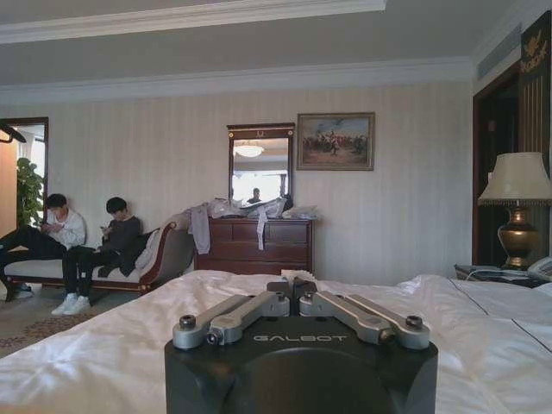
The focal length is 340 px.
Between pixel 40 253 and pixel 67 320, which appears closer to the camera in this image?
pixel 67 320

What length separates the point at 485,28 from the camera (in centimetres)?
283.8

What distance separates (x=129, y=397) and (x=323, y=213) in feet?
10.253

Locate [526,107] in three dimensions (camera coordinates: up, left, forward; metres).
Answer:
(0.736, -1.826, 2.397)

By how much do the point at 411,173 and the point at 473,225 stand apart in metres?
0.777

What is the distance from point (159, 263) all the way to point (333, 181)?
1.938m

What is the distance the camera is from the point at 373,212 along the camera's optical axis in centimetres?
352.6

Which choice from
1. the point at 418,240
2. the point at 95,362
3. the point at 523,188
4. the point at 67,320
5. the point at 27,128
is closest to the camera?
the point at 95,362

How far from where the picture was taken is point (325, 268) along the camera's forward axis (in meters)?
3.609

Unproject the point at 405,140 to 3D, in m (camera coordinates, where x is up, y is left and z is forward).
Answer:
(0.720, -1.382, 3.473)

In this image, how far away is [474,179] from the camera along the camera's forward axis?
3.292m

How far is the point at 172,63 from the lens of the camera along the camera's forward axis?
3550 millimetres

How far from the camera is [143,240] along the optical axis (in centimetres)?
342.2

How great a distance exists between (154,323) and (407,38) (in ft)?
10.377

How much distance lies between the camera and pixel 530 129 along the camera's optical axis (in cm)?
235.2

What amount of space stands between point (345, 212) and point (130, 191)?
2.512 meters

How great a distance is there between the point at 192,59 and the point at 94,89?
1.507 m

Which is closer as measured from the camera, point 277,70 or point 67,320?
point 67,320

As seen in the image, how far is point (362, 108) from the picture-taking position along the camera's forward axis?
3.552 metres

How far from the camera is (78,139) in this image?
415.2 centimetres

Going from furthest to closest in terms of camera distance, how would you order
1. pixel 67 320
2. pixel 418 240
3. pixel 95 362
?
pixel 418 240, pixel 67 320, pixel 95 362

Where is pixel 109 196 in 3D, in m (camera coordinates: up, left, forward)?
(0.165, 1.955, 4.064)
